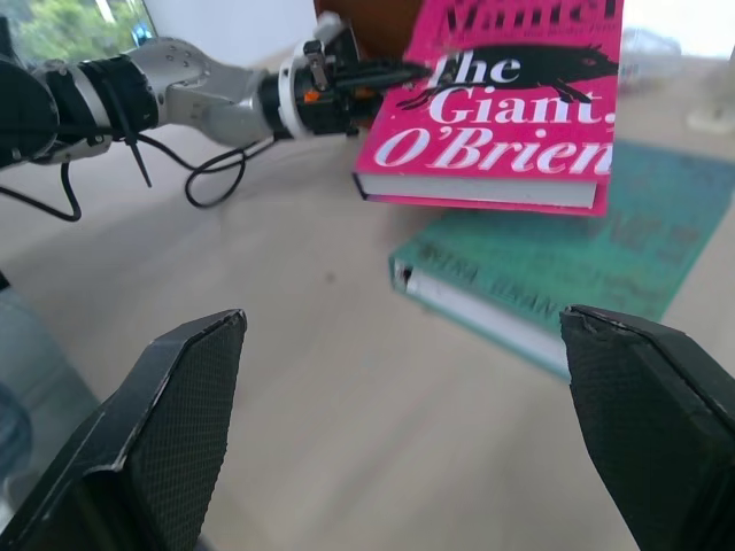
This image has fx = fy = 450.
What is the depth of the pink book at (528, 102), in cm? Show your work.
True span ≈ 15.4 cm
Endpoints: (389, 94), (614, 108)
Apparent span = sqrt((614 - 389)^2 + (108 - 94)^2) = 225 px
Distance = focal length * true span / apparent span = 450 * 15.4 / 225 = 30.8 cm
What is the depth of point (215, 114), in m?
0.386
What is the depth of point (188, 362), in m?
0.072
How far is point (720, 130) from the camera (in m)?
0.422
